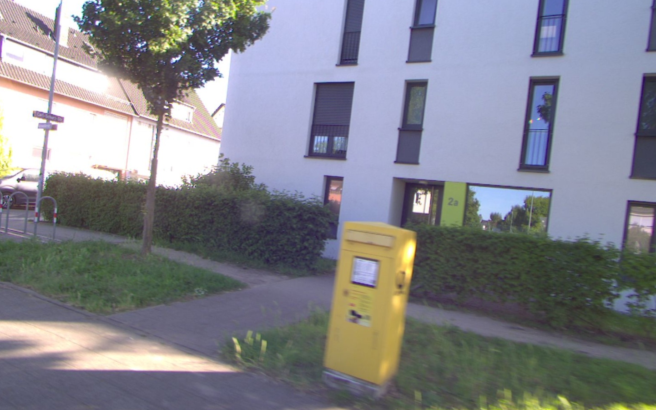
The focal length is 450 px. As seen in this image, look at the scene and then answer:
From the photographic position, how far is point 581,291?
7.03 m

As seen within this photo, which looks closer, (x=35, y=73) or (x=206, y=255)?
(x=206, y=255)

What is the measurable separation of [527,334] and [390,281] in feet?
13.2

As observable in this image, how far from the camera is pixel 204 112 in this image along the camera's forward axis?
145 feet

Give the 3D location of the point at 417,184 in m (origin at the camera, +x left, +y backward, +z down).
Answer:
(-2.77, -14.19, -0.59)

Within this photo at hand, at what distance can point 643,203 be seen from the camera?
10.8 meters

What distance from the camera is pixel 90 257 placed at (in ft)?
26.5

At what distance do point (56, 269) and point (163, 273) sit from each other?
5.04 ft

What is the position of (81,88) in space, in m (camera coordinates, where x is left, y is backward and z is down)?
(17.01, -30.32, -7.71)

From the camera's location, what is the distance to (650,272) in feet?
22.6

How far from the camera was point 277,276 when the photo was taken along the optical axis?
29.7 feet

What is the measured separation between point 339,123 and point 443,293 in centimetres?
743

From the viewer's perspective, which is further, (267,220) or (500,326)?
(267,220)

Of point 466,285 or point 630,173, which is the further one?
point 630,173

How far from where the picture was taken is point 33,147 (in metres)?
27.5

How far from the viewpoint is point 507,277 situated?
764 centimetres

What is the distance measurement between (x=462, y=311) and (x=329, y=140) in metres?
8.08

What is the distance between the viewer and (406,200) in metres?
14.3

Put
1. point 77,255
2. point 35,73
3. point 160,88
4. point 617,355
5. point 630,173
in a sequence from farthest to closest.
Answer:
point 35,73 > point 630,173 > point 160,88 > point 77,255 > point 617,355

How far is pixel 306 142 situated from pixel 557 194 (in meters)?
7.30

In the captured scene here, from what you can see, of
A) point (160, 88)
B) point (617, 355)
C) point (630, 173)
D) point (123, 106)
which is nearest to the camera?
point (617, 355)

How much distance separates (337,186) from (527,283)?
25.0ft

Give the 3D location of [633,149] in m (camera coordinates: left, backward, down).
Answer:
(-7.06, -10.82, -1.23)
